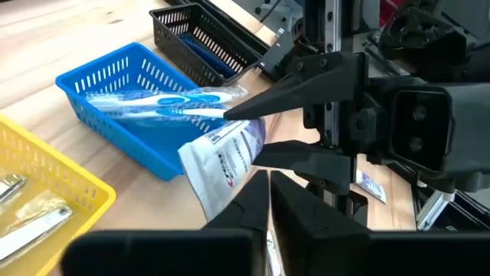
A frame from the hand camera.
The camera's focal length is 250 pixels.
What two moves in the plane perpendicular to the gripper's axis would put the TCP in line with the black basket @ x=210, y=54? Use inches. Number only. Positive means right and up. [-3, 2]
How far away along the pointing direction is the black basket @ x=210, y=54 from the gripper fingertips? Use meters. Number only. 0.36
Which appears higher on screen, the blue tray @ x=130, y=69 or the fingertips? the blue tray @ x=130, y=69
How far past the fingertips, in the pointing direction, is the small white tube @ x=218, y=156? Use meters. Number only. 0.01
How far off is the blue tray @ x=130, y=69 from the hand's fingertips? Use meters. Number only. 0.29
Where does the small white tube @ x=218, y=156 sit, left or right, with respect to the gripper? left
